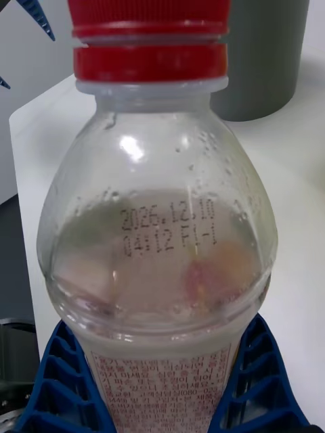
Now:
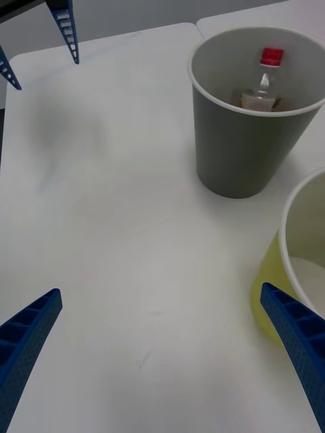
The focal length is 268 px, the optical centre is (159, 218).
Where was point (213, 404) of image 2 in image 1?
out of view
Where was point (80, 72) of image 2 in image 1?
[70, 101]
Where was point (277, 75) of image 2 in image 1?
out of view
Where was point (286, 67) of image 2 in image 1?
out of view
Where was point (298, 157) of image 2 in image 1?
[315, 62]
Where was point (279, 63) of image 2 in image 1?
out of view
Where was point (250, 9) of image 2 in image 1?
out of view
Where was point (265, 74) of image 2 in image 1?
out of view
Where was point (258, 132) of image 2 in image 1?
out of view
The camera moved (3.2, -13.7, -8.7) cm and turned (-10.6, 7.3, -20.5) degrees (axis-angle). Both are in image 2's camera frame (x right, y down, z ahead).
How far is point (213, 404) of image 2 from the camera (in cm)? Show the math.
In image 1: out of view, so can't triangulate
Estimated depth ≈ 35.9 cm
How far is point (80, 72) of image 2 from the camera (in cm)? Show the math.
In image 1: (70, 101)
Lens distortion: small
With the camera's turn undone = (70, 101) rotated by (10.6, -7.3, 20.5) degrees = (83, -6)
Parallax in y = -6 - 72 = -78 px
Pixels from centre = -6 - 218 = -224 px
Depth = (focal length × move down - pixels from centre × move ahead) / parallax = (268 × (-13.7) - (-224) × (-8.7)) / (-78) = (-3671.6 - 1948.8) / (-78) = -5620.4 / (-78) = 72.1 cm
